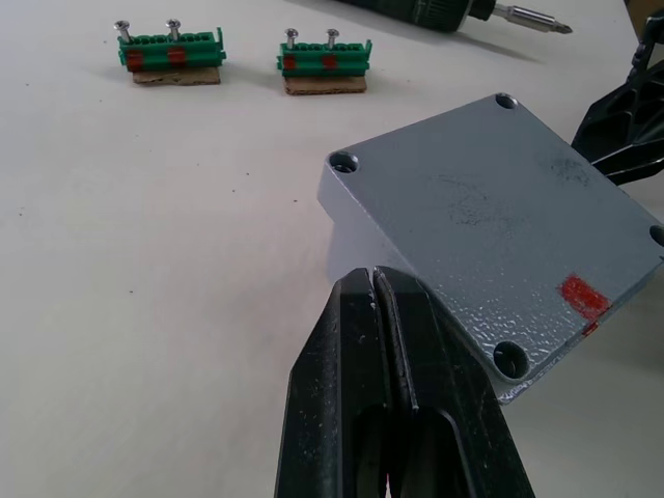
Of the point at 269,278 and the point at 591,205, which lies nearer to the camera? the point at 591,205
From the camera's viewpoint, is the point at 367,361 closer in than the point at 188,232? yep
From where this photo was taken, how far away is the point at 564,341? 3.5 inches
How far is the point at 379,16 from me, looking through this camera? 10.4 inches
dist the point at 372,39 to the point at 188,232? 6.7 inches
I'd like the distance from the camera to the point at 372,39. 9.8 inches
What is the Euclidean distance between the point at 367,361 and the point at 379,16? 10.3 inches
